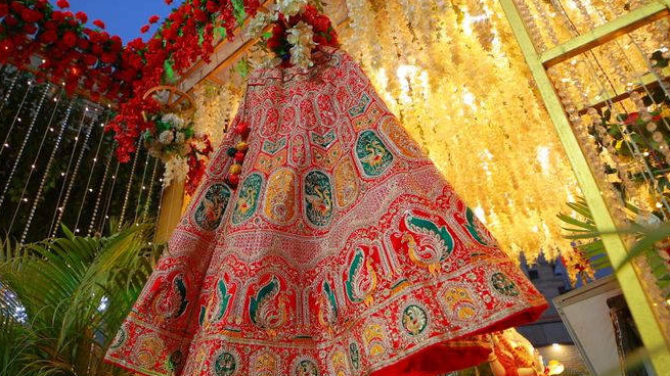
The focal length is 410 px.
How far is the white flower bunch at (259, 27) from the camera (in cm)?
180.2
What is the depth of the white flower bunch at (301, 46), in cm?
164.3
